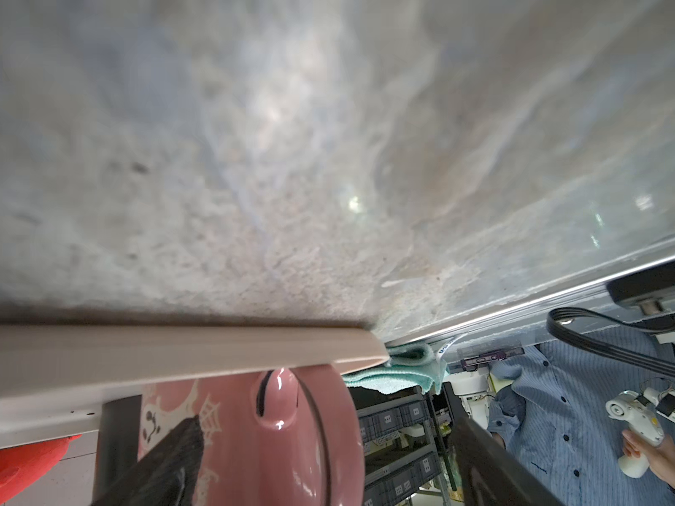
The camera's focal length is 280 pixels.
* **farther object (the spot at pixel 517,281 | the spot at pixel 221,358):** the spot at pixel 517,281
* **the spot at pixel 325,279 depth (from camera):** 7.4cm
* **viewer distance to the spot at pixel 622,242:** 9.7cm
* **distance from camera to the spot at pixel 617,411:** 65.9cm
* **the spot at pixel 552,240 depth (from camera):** 8.2cm
